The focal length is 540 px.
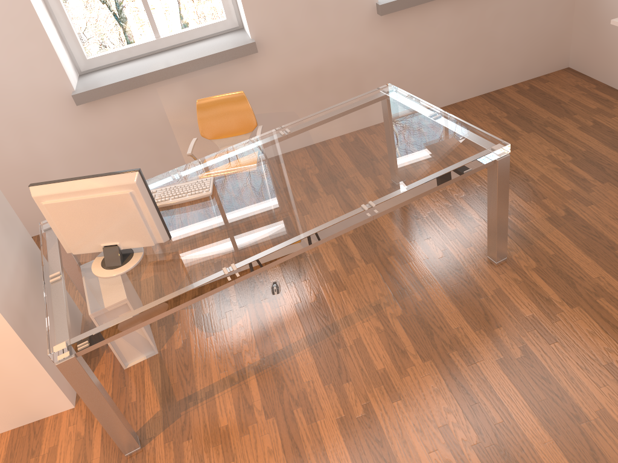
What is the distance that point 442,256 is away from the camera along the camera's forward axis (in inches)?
124

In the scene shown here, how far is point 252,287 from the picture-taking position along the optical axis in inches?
129

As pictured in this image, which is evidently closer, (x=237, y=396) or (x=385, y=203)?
(x=385, y=203)

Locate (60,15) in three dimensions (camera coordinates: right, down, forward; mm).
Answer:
(-1755, -1529, 3782)

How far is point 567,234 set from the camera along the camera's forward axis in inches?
122

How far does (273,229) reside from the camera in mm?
2415

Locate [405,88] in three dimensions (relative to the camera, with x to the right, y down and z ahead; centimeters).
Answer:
(80, -119, 444)

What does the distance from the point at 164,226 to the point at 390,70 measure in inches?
104

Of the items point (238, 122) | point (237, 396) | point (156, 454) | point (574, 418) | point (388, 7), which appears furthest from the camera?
point (388, 7)

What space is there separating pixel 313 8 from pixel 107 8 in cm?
265

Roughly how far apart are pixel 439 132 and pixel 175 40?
2322mm

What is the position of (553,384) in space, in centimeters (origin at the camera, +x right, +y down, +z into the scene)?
(108, 68, 237)

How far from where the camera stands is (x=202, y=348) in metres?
2.96

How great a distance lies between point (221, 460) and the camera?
2398 mm

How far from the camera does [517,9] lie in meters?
4.31

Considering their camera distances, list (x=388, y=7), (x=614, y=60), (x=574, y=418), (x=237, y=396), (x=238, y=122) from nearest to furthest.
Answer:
(x=574, y=418)
(x=237, y=396)
(x=238, y=122)
(x=388, y=7)
(x=614, y=60)

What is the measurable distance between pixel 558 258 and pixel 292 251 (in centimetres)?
158

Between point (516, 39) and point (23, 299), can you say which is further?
point (516, 39)

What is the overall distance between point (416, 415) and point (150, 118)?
9.42ft

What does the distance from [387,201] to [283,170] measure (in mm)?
649

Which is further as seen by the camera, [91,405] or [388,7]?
[388,7]

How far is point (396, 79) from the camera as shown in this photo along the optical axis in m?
4.37

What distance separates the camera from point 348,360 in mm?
2695
